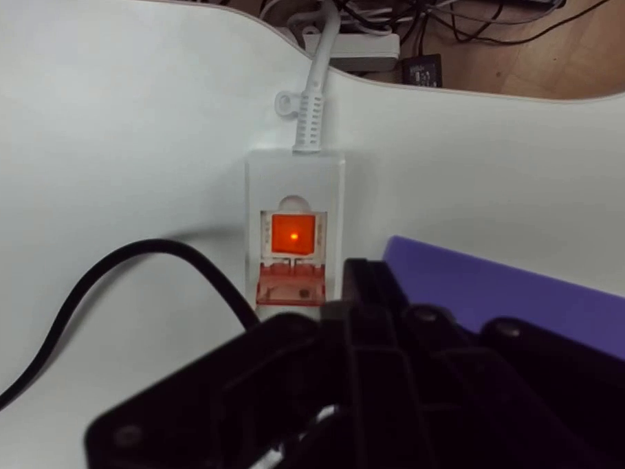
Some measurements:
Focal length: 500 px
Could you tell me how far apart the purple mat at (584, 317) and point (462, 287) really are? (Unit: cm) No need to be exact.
Around 8 centimeters.
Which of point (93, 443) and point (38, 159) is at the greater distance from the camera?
Point (38, 159).
